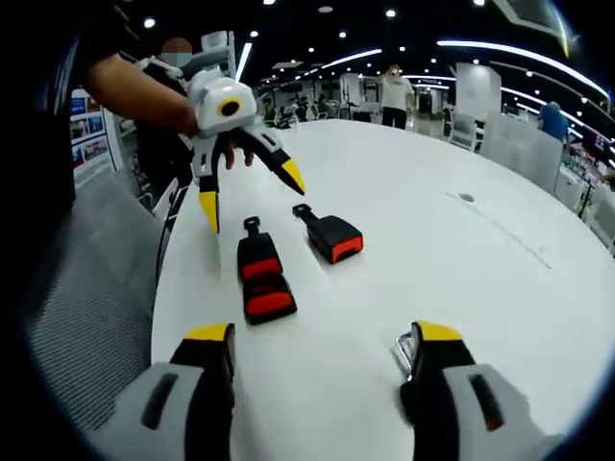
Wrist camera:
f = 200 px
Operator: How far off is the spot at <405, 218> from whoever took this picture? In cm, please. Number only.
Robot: 30.9
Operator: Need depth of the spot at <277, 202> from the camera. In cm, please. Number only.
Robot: 38.9
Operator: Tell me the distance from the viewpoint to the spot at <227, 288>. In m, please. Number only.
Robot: 0.225
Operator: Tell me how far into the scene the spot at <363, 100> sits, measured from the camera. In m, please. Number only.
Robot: 5.151
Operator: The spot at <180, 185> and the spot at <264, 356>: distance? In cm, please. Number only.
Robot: 106.2
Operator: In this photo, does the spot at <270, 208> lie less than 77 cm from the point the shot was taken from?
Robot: Yes.
